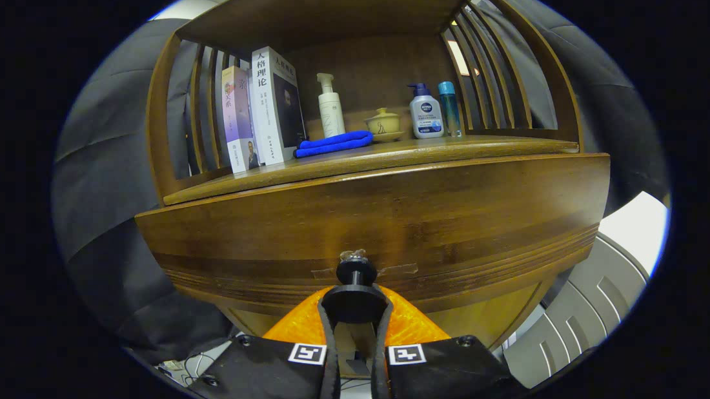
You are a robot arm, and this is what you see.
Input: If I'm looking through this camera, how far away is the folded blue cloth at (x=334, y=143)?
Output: Approximately 355 millimetres
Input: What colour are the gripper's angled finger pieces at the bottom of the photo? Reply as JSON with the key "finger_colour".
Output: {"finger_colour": "orange"}
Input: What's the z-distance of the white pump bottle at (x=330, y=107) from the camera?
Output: Approximately 388 millimetres
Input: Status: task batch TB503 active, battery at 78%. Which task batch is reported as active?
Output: The active task batch is TB503.
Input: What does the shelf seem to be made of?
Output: The shelf seems to be made of wood.
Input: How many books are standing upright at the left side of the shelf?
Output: There are two books.
